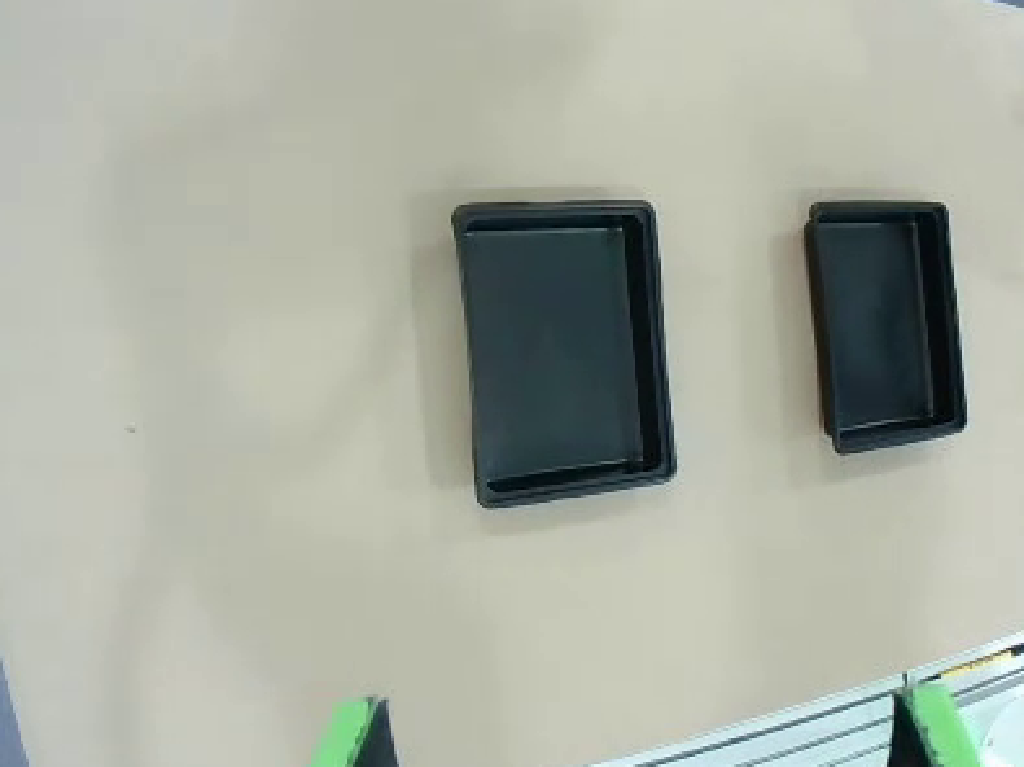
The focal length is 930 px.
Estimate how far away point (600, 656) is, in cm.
64.7
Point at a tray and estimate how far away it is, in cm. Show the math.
Position in the image: (571, 405)
Opposite edges: (553, 206), (576, 493)
Span in the image = √((576 − 553)² + (493 − 206)²) = 288 px
Physical span ≈ 18.7 cm
Depth = focal length × physical span ÷ span in the image = 930 × 18.7 ÷ 288 = 60.4 cm
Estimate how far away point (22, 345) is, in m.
0.476
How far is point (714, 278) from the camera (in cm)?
66.8
